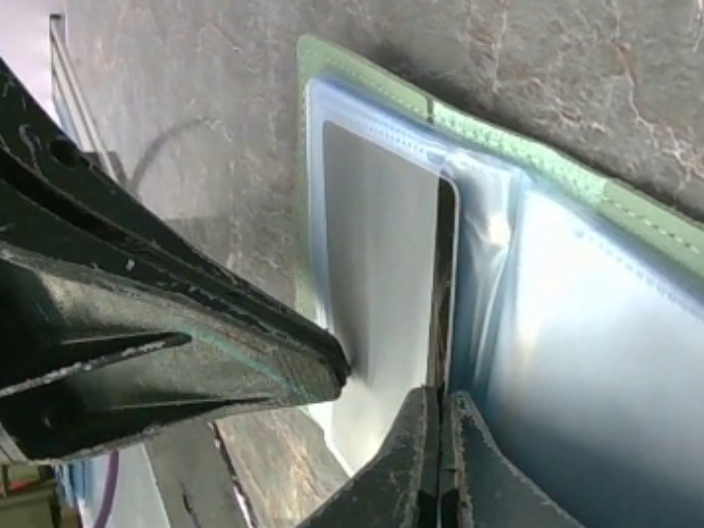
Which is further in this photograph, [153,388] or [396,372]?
[153,388]

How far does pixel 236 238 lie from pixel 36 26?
50.8 centimetres

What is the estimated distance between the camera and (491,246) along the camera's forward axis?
13.6 cm

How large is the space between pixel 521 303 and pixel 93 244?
9.6 centimetres

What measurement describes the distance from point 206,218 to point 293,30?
11.8 cm

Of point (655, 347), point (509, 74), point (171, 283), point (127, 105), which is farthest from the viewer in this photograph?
point (127, 105)

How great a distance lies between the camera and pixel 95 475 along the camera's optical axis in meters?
0.735

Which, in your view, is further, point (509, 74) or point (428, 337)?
point (428, 337)

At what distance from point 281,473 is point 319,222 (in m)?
0.108

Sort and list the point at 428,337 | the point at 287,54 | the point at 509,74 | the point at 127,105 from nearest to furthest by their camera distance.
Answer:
the point at 509,74, the point at 428,337, the point at 287,54, the point at 127,105

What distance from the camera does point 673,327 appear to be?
10.0 cm

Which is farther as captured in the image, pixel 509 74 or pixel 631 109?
pixel 509 74

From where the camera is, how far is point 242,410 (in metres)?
0.189

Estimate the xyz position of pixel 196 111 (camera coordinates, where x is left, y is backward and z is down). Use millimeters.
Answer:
(59, -316, -59)

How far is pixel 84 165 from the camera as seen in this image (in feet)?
0.624

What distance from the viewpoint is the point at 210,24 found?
0.945 ft

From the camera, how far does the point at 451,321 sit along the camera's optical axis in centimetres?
14.8

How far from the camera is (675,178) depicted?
10.2 cm

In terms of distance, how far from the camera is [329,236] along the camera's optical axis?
0.636ft

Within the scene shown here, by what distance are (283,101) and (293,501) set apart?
0.129m

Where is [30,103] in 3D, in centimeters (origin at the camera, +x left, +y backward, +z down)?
(7.3, -19.1, -3.6)

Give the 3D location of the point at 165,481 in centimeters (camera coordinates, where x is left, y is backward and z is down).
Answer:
(10.2, -43.3, 12.0)

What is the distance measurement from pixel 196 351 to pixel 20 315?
0.138 feet
